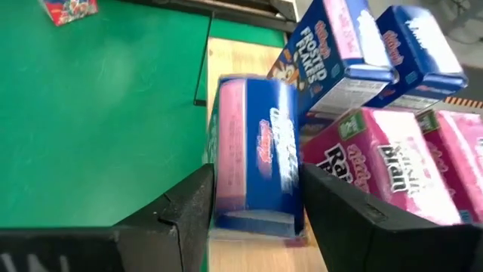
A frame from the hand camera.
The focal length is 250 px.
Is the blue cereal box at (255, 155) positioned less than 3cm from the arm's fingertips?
yes

